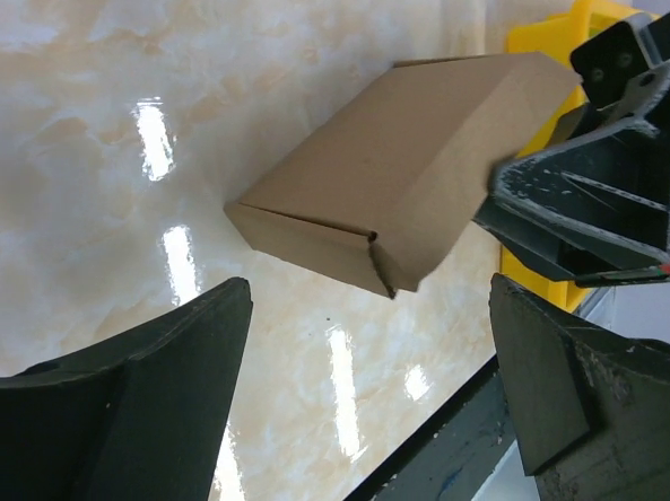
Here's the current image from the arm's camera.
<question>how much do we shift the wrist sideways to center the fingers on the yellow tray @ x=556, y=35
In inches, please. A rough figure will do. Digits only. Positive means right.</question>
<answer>5</answer>
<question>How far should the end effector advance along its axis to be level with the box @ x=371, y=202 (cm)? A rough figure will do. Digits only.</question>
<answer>2</answer>
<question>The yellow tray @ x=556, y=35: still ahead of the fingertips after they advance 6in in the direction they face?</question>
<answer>Yes.</answer>
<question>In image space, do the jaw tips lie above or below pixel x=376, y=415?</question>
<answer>Above.</answer>
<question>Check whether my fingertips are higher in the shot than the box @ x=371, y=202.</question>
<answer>No.</answer>
